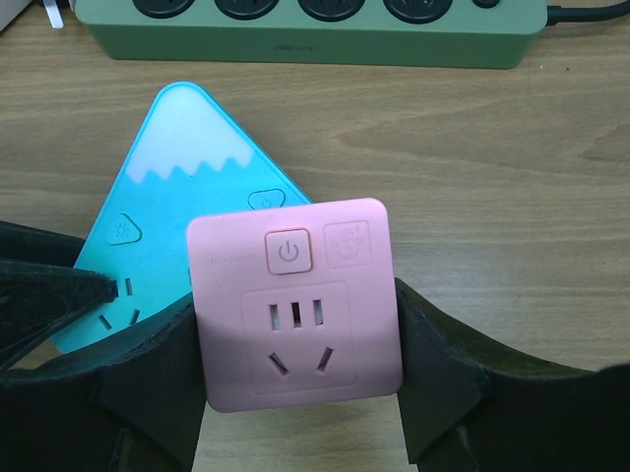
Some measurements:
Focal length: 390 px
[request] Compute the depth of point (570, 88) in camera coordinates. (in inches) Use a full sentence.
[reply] From where the picture was taken, point (570, 88) is about 8.5 inches away.
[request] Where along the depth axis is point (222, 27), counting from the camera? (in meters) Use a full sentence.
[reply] Point (222, 27) lies at roughly 0.202 meters from the camera.
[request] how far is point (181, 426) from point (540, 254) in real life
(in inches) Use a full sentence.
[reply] The real-world distance between point (540, 254) and point (181, 426) is approximately 7.3 inches.
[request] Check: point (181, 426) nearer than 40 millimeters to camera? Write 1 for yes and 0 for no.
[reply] 0
